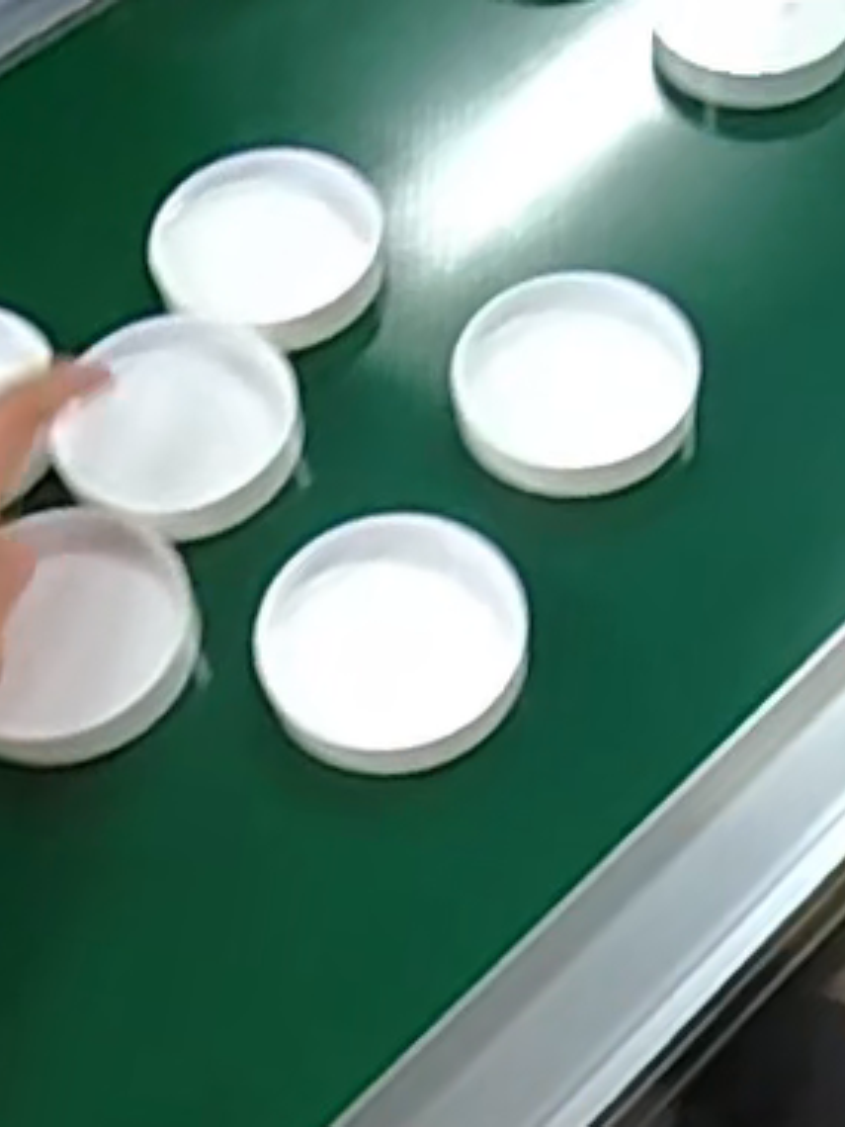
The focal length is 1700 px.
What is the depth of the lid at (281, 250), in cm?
58.9
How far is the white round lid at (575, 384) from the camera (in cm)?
55.7
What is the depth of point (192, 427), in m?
0.545
